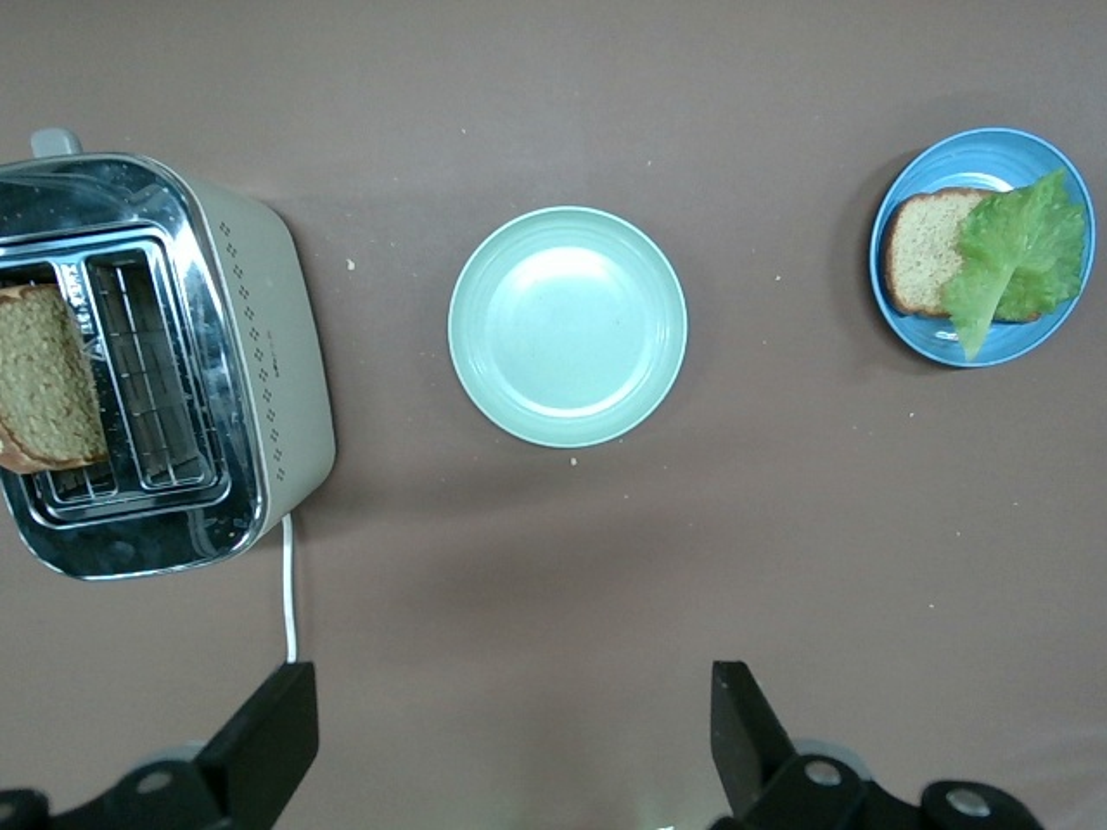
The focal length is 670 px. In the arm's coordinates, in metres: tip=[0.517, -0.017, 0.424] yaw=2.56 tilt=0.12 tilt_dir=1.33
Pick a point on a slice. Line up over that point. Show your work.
Slice: at (52, 431)
Spot straight below the gripper: (528, 398)
Gap right in the picture ≈ -0.268 m
Gap up in the picture ≈ 0.019 m (measured parallel to the ground, though from here the point appears below the landing spot)
Picture right, in the arm's axes = (cos(yaw), sin(yaw)) = (cos(2.56), sin(2.56)) = (-0.836, 0.549)
Picture up, in the arm's axes = (-sin(yaw), cos(yaw)) = (-0.549, -0.836)
Move = gap right * picture right + gap up * picture up = -0.268 * (-0.836, 0.549) + 0.019 * (-0.549, -0.836) = (0.214, -0.163) m
New position = tip + move = (0.517, -0.017) + (0.214, -0.163) = (0.731, -0.180) m
Distance to move = sqrt(0.214^2 + (-0.163)^2) = 0.269 m
Lined up already (within 0.02 m)? 0.269 >= 0.02, so no
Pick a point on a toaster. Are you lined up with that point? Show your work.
Toaster: at (179, 275)
Spot straight below the gripper: (528, 398)
Gap right in the picture ≈ -0.196 m
Gap up in the picture ≈ 0.103 m
Picture right, in the arm's axes = (cos(yaw), sin(yaw)) = (cos(2.56), sin(2.56)) = (-0.836, 0.549)
Picture up, in the arm's axes = (-sin(yaw), cos(yaw)) = (-0.549, -0.836)
Move = gap right * picture right + gap up * picture up = -0.196 * (-0.836, 0.549) + 0.103 * (-0.549, -0.836) = (0.107, -0.194) m
New position = tip + move = (0.517, -0.017) + (0.107, -0.194) = (0.624, -0.211) m
Distance to move = sqrt(0.107^2 + (-0.194)^2) = 0.222 m
Lined up (within 0.02 m)? 0.222 >= 0.02, so no
